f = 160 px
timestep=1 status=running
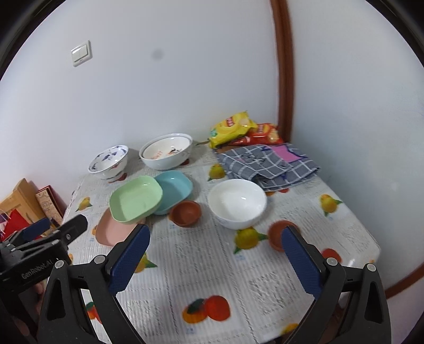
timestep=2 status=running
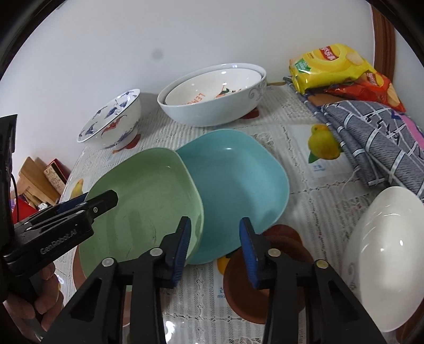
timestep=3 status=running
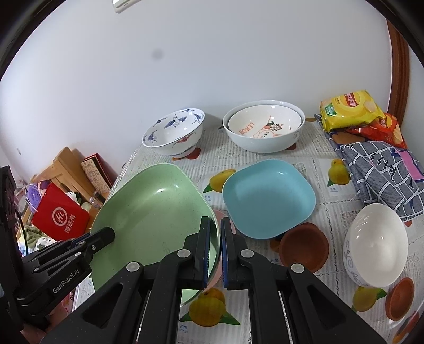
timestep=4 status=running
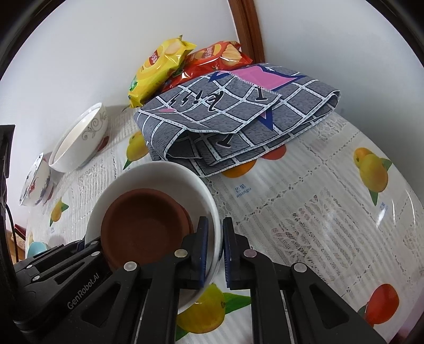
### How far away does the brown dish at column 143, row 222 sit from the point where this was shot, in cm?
around 12.3 centimetres

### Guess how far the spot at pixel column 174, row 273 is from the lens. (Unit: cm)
around 6.3 centimetres

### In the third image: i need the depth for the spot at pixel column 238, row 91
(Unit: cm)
around 40.7 centimetres

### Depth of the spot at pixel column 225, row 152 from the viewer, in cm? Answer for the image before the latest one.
around 39.5 centimetres

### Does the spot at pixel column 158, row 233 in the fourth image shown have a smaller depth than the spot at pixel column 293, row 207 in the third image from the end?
yep

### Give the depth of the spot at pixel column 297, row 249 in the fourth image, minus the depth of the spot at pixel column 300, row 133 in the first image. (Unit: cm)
-51.9 centimetres

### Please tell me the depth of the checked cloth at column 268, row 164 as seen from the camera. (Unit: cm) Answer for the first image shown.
around 47.1 centimetres

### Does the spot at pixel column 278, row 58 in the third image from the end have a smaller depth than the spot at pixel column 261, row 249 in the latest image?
nope

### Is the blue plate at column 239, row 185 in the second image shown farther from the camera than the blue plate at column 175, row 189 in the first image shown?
nope

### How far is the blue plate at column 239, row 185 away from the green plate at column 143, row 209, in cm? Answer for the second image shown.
around 10.8 centimetres

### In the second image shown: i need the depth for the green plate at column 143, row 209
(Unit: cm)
around 15.9 centimetres

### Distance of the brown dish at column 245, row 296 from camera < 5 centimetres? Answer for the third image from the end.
nope

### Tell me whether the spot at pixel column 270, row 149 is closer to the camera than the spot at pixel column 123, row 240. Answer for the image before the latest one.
nope

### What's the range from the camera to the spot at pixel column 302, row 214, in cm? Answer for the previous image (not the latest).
around 22.4 centimetres

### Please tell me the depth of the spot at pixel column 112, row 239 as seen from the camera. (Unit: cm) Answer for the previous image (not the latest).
around 15.3 centimetres

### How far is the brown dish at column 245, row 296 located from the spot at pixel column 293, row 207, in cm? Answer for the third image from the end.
around 9.9 centimetres

